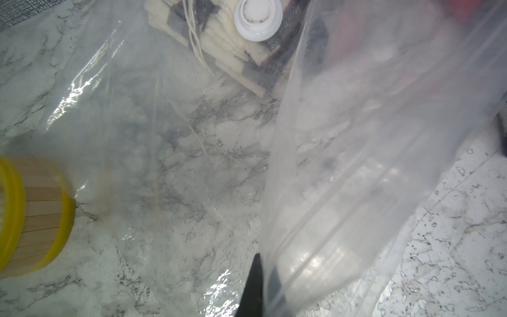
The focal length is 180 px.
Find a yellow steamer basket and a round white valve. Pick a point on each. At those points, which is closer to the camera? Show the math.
Yellow steamer basket: pixel (48, 225), depth ≈ 23.4 cm
Round white valve: pixel (257, 14), depth ≈ 18.7 cm
Depths: 18.7 < 23.4
Closer to the camera: round white valve
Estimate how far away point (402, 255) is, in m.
0.185
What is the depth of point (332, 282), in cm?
18.9
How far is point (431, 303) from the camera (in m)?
0.176
